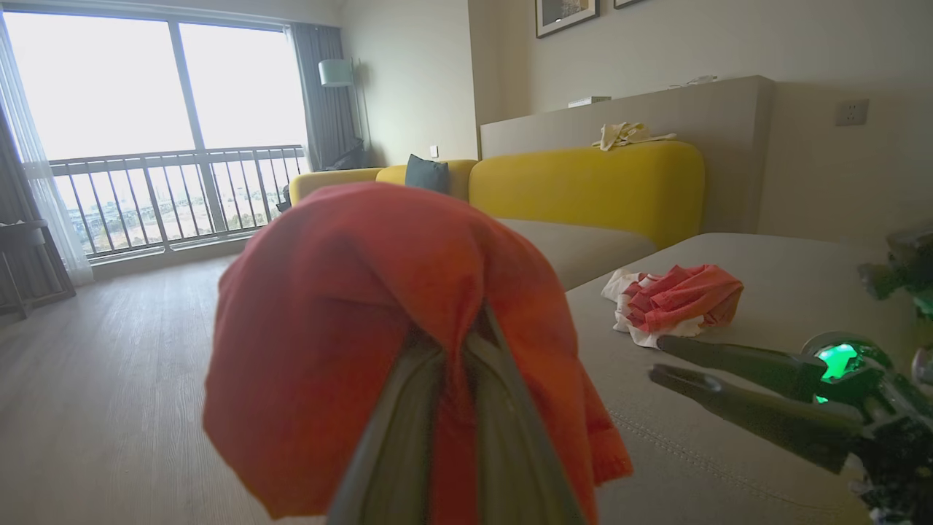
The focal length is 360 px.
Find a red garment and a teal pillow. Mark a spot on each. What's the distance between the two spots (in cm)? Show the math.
Red garment: pixel (695, 292), depth: about 49.4 cm
Teal pillow: pixel (426, 173), depth: about 204.3 cm
Gap across the image: about 74.0 cm
Depth gap = 204.3 - 49.4 = 154.9 cm
Straight-line distance = sqrt(gap across the image^2 + depth gap^2) = sqrt(74.0^2 + 154.9^2) = 171.7 cm
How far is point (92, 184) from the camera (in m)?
2.449
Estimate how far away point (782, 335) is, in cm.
49.6
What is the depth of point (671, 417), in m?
0.404
